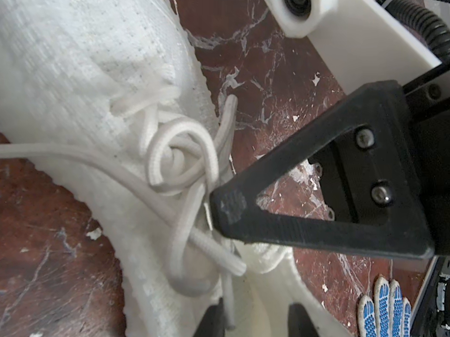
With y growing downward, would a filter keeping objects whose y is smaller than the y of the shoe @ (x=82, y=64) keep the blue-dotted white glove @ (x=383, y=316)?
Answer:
no
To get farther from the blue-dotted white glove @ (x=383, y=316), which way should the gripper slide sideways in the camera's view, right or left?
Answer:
left
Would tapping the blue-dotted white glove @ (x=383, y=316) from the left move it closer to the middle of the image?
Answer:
no
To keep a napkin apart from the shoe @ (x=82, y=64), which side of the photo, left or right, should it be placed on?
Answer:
right
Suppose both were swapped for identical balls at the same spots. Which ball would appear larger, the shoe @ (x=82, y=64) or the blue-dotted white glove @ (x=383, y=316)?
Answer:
the shoe
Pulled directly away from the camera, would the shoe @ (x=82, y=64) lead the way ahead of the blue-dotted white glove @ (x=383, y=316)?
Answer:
no
